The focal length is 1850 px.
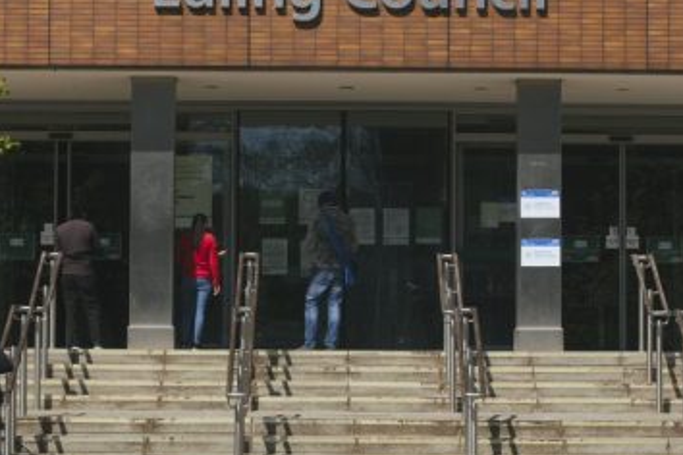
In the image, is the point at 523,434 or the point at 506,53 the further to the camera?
the point at 506,53

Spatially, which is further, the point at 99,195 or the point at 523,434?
the point at 99,195

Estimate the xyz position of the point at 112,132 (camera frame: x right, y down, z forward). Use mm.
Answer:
(-2820, -1178, 22798)

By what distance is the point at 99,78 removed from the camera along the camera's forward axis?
809 inches

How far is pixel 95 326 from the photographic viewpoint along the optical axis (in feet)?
64.3

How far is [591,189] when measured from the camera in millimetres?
23192

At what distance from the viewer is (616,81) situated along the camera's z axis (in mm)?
20874

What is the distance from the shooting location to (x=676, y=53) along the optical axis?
787 inches

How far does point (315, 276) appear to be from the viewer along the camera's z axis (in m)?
20.1

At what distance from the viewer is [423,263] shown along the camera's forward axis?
2257cm

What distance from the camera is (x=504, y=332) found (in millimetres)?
22744

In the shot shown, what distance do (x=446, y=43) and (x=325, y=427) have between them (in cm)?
532

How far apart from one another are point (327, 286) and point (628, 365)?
3381 millimetres

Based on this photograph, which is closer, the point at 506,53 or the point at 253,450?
the point at 253,450

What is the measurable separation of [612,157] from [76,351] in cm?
785

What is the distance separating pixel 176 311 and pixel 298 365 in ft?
12.7

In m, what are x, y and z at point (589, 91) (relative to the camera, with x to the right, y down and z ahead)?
(2.92, -1.60, 21.81)

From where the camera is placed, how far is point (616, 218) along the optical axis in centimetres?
2316

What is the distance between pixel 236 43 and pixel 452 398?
15.6 ft

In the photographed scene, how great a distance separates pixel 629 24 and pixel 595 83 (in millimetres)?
1281

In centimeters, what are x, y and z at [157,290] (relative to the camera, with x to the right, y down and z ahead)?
(-199, 68, 1998)
